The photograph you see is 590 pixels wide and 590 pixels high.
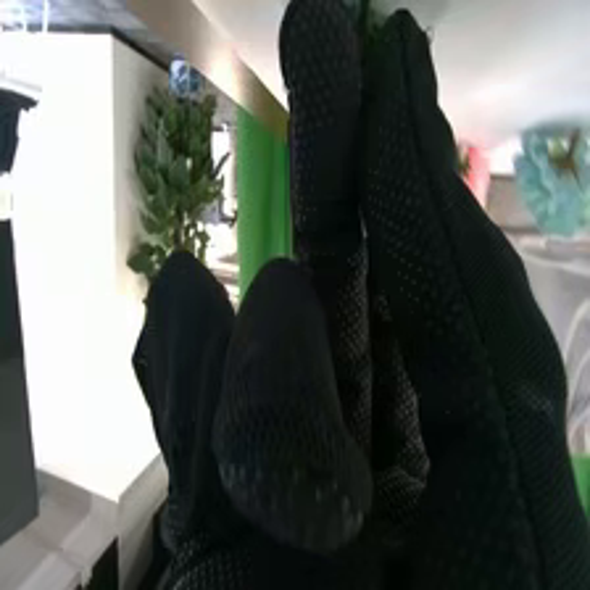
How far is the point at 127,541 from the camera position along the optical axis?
1.970m

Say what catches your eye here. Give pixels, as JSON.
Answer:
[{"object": "teal flower", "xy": [554, 177]}, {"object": "pink flower", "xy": [478, 172]}]

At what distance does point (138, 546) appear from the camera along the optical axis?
2.037 metres

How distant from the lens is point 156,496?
2.160 m
